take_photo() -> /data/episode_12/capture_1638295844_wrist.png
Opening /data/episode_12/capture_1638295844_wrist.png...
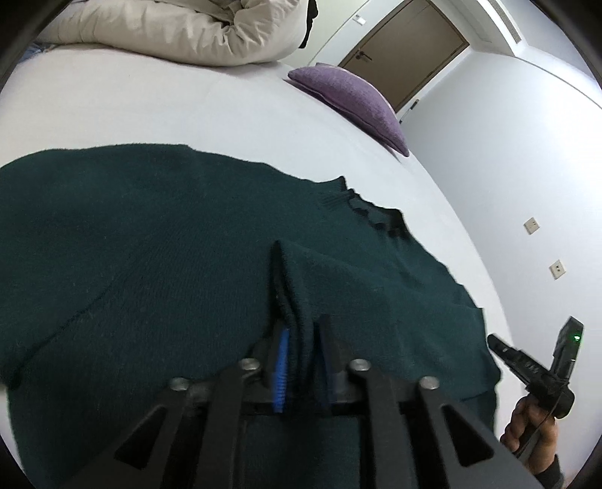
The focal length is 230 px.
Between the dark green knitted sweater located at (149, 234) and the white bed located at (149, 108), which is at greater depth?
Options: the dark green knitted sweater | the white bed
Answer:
the white bed
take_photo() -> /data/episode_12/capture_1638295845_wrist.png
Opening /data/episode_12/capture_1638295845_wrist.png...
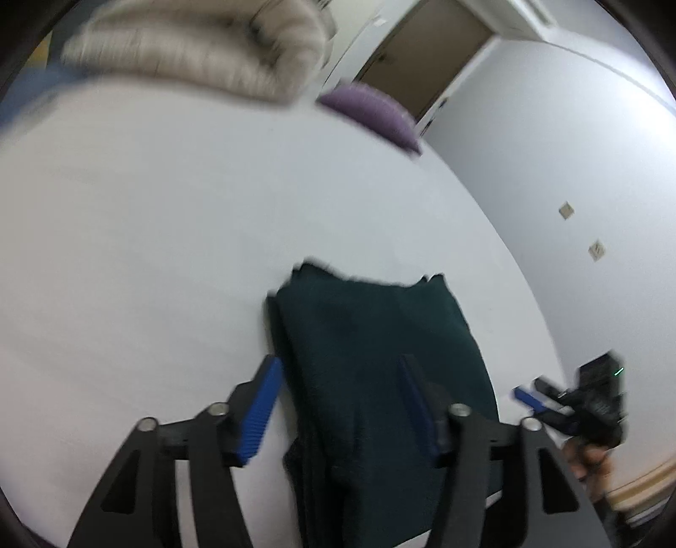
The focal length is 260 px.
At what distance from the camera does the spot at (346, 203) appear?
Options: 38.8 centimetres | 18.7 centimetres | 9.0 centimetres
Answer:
38.8 centimetres
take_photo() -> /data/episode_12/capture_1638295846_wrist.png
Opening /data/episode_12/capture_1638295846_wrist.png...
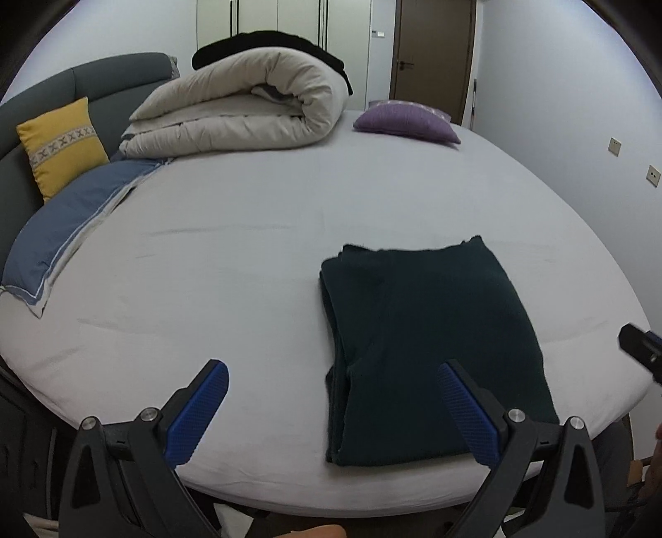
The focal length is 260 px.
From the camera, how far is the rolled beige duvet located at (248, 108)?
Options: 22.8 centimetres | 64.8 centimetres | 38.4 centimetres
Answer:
64.8 centimetres
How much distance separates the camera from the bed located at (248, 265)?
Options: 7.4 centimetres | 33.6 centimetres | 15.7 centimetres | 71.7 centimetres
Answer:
33.6 centimetres
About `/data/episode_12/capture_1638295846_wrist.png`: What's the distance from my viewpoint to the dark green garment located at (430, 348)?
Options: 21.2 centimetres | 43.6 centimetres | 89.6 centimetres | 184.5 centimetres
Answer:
21.2 centimetres
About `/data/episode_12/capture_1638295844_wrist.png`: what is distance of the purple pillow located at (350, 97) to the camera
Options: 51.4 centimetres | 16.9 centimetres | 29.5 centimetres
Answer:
51.4 centimetres
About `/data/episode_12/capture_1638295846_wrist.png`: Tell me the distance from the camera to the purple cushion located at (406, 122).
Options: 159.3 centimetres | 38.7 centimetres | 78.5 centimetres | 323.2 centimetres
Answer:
78.5 centimetres
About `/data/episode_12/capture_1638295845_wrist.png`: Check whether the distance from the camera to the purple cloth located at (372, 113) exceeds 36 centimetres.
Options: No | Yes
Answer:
Yes
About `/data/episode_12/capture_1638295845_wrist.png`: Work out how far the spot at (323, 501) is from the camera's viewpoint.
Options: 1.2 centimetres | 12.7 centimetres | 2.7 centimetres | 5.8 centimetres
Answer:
12.7 centimetres
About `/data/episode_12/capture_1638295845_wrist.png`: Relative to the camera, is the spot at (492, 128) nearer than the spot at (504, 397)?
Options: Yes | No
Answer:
No
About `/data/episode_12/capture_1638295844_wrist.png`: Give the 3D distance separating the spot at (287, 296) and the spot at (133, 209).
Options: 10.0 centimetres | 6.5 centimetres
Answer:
10.0 centimetres
